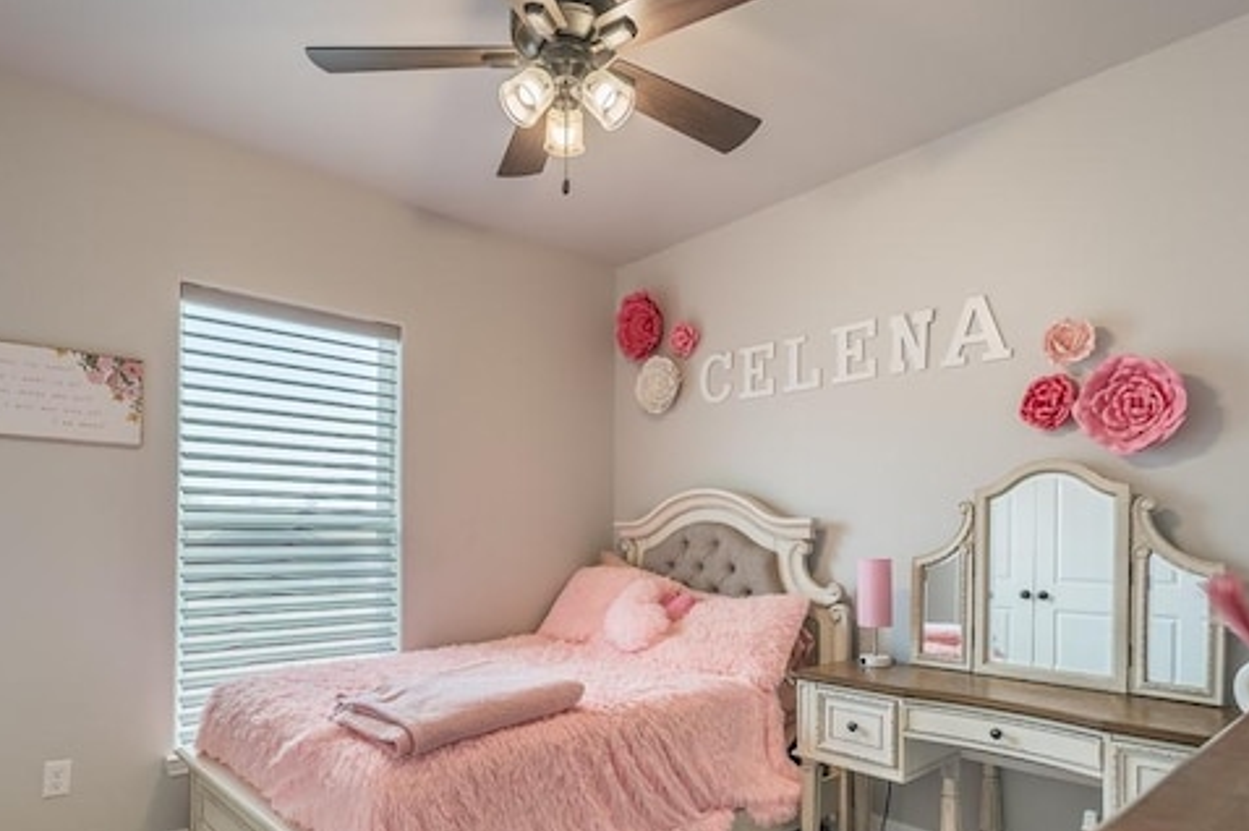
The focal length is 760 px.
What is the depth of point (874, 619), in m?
2.592
